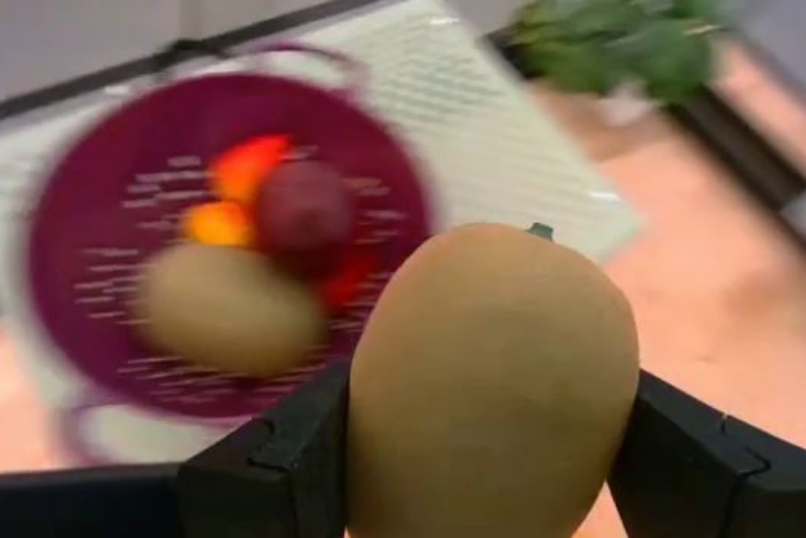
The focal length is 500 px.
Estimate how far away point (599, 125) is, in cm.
53.8
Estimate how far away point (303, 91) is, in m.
0.21
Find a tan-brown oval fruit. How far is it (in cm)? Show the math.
Location: (494, 384)
Edges: (351, 390), (635, 390)
Apparent size = 635 - 351 = 284 px
Actual size: about 4.7 cm
Distance = focal length * actual size / apparent size = 500 * 4.7 / 284 = 8.3 cm
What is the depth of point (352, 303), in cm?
20.7
